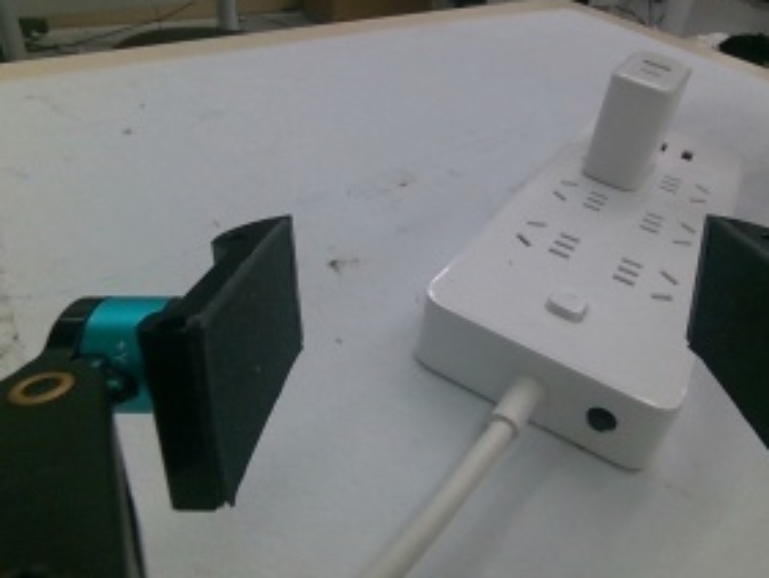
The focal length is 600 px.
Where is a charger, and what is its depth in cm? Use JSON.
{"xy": [636, 121], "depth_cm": 25.7}
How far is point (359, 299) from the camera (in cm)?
23.3
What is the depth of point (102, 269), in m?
0.227
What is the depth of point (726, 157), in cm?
32.2
